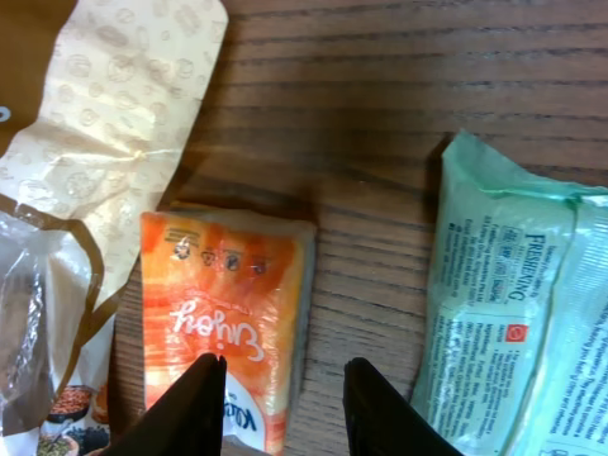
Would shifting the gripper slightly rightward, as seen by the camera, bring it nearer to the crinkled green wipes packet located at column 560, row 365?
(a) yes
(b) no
a
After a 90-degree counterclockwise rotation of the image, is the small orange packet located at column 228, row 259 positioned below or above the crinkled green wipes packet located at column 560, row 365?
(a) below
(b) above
a
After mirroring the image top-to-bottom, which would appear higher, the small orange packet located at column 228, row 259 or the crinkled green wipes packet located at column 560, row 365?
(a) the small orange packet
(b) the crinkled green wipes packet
b
